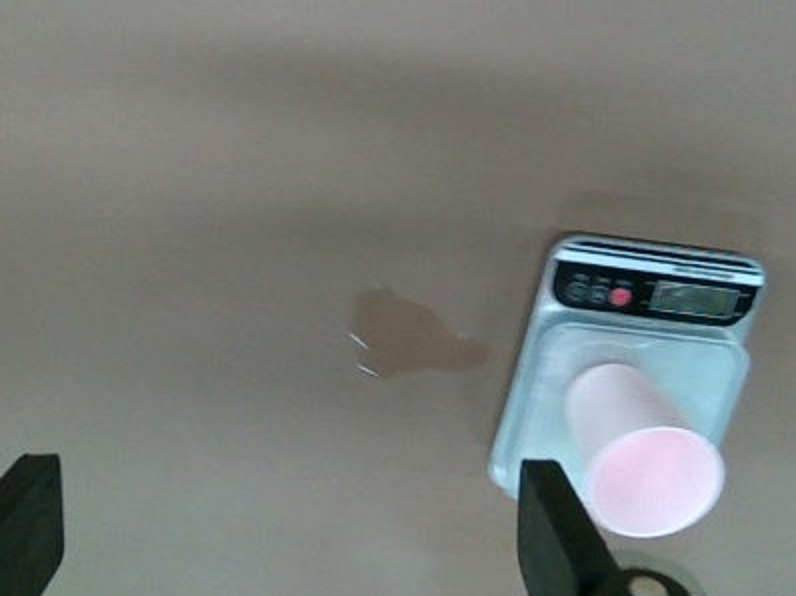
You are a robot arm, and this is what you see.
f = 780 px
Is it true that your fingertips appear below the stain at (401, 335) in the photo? Yes.
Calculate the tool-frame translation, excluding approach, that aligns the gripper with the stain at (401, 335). 0.050 meters to the right, 0.076 meters down.
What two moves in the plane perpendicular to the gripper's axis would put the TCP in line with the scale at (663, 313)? 0.217 meters to the right, 0.051 meters down.
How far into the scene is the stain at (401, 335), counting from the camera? 0.537 meters.
